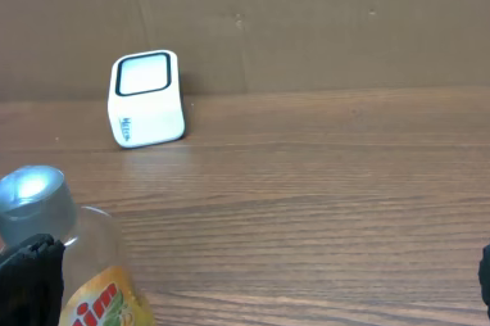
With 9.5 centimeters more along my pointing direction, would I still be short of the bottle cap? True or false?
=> False.
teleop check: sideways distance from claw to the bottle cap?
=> 11 centimeters to the left.
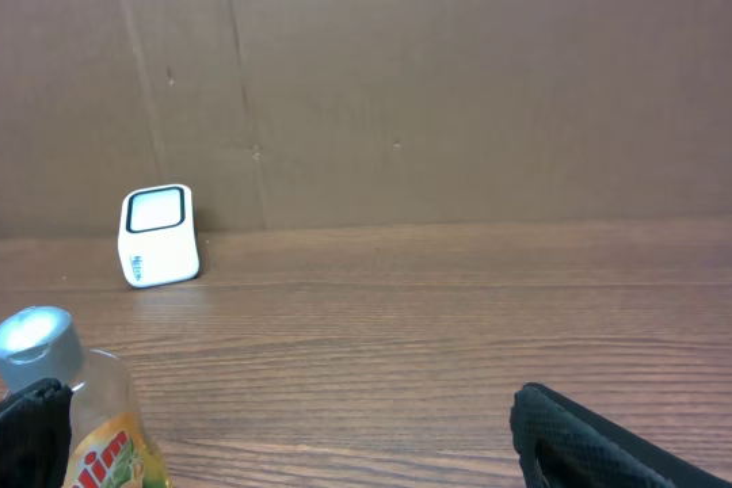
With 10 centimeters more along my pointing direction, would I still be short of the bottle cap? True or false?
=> False.
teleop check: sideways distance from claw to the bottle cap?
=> 11 centimeters to the left.
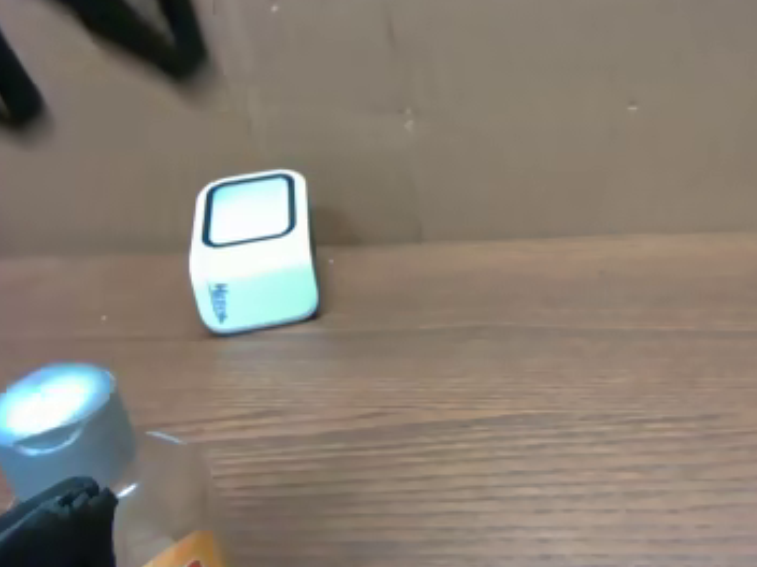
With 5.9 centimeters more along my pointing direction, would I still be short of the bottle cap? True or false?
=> True.
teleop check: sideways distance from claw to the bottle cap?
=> 11 centimeters to the left.
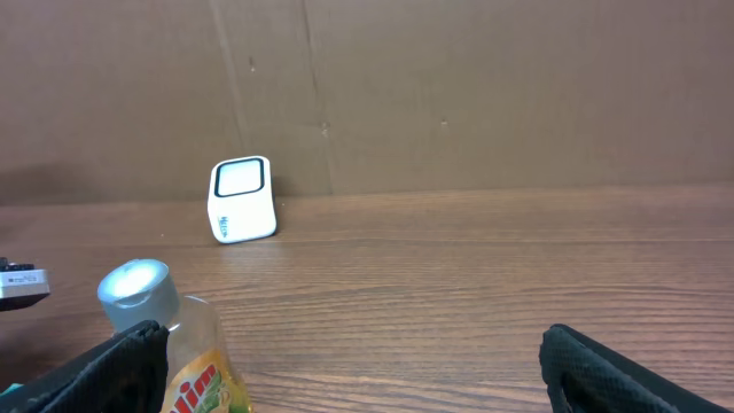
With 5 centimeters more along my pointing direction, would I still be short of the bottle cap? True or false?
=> True.
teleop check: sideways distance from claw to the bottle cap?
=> 11 centimeters to the left.
